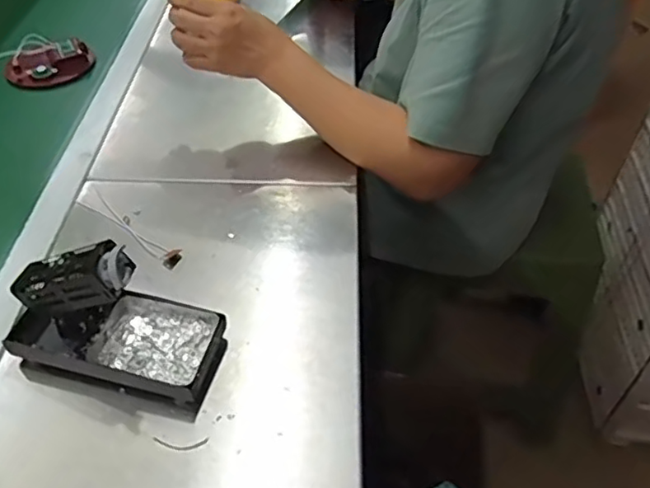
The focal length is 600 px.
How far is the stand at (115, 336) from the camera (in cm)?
47.0
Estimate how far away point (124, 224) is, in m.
0.61
